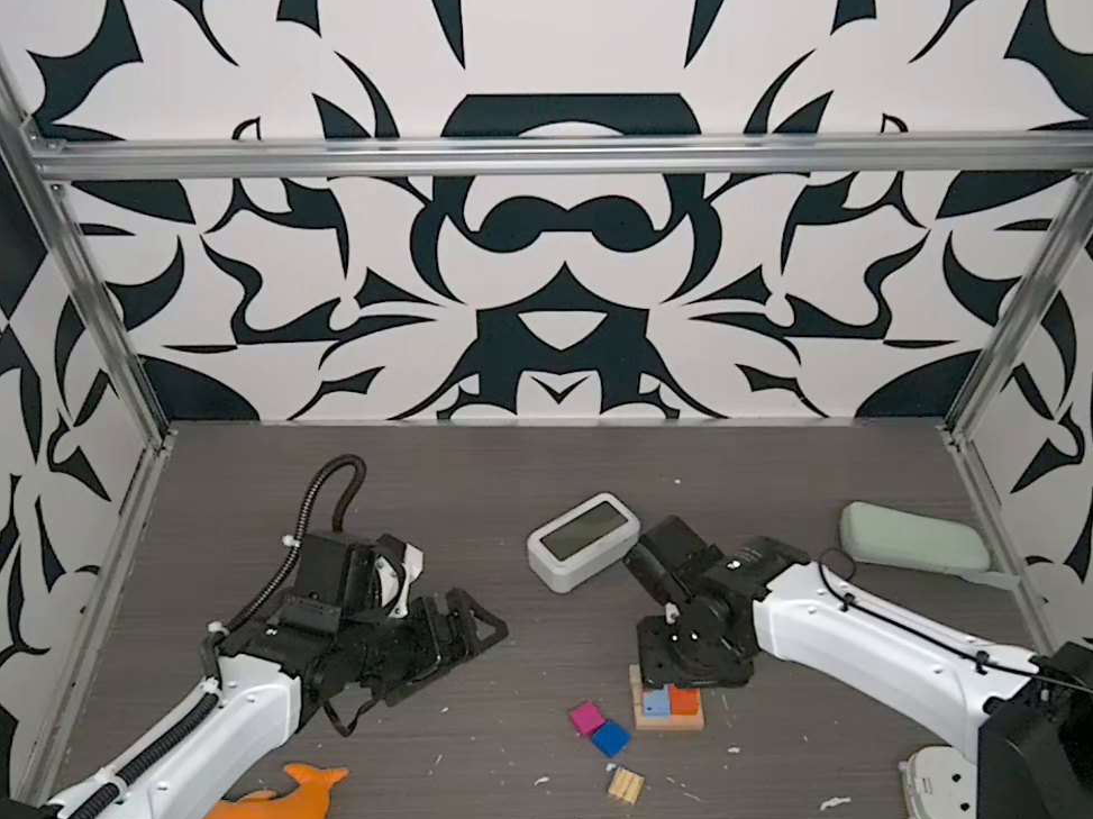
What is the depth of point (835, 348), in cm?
118.7
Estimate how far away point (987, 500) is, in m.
1.22
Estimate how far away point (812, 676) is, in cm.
60.5
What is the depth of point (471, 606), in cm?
78.8
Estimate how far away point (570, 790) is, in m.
0.89
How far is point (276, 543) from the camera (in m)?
0.69
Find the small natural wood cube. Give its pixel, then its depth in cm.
(625, 785), 88.3 cm
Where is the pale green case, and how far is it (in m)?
(891, 534), 1.083 m
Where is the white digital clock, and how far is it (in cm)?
(588, 538), 104.7 cm
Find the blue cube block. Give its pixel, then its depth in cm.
(610, 738), 93.1 cm
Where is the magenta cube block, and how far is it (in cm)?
(588, 719), 93.9 cm
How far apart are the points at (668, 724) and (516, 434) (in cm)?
51.8
